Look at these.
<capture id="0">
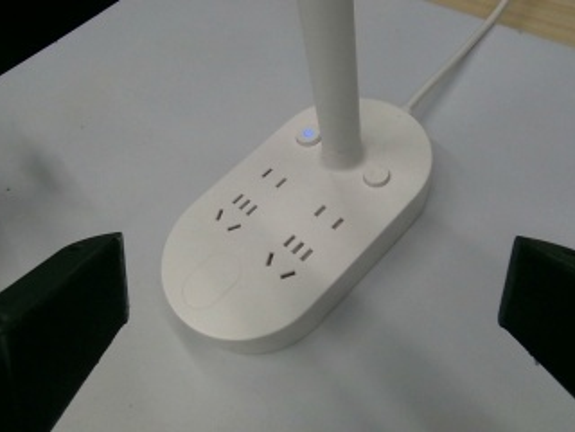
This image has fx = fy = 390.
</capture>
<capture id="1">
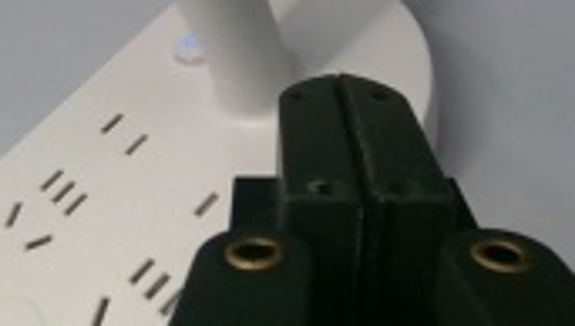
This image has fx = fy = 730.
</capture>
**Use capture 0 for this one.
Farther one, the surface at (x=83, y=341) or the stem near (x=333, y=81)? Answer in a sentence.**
As for the surface at (x=83, y=341) and the stem near (x=333, y=81), the farther away is the stem near (x=333, y=81).

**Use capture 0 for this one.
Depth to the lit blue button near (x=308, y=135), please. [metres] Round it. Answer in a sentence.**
The scene depth at the lit blue button near (x=308, y=135) is 0.24 m.

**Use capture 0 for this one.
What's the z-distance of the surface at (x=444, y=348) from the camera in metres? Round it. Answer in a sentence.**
From where the picture was taken, the surface at (x=444, y=348) is about 0.20 m away.

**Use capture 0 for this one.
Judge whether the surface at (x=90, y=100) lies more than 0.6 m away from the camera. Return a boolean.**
false

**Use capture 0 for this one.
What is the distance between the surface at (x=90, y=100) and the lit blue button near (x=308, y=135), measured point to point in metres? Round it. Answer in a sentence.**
The estimated distance from the lit blue button near (x=308, y=135) to the surface at (x=90, y=100) is 0.25 m.

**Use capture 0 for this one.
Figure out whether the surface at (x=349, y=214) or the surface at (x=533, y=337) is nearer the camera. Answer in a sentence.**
Checking the surface at (x=533, y=337) against the surface at (x=349, y=214), the one with less depth is the surface at (x=533, y=337).

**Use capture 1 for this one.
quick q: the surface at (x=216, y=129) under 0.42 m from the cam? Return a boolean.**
true

